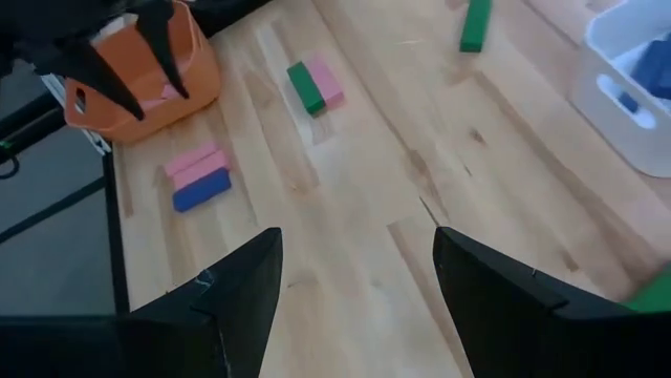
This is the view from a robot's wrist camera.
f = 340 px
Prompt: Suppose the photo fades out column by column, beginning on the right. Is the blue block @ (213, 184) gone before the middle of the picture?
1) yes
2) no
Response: 2) no

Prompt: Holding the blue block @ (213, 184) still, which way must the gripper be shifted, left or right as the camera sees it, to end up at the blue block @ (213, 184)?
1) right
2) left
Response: 2) left

